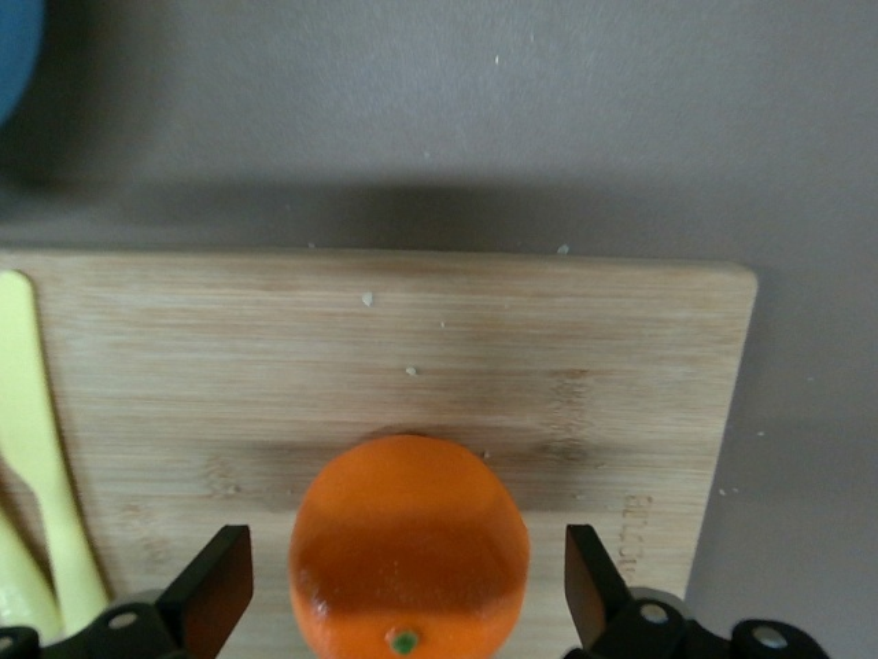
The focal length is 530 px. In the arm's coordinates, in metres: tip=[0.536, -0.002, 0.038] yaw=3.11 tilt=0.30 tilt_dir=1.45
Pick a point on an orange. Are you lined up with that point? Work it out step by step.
Orange: at (409, 548)
Spot straight below the gripper: (410, 536)
Gap right in the image ≈ 0.003 m
Gap up in the image ≈ 0.012 m, ignoring height (the point only appears below the landing spot because of the viewpoint)
Image right, in the arm's axes = (cos(yaw), sin(yaw)) = (cos(3.11), sin(3.11)) = (-1.000, 0.032)
Image up, in the arm's axes = (-sin(yaw), cos(yaw)) = (-0.032, -1.000)
Move = gap right × image right + gap up × image up = 0.003 × (-1.000, 0.032) + 0.012 × (-0.032, -1.000) = (-0.003, -0.012) m
New position = tip + move = (0.536, -0.002) + (-0.003, -0.012) = (0.533, -0.014) m
Distance to move = √((-0.003)² + (-0.012)²) = 0.012 m
Lined up (within 0.02 m)? 0.012 < 0.02, so yes
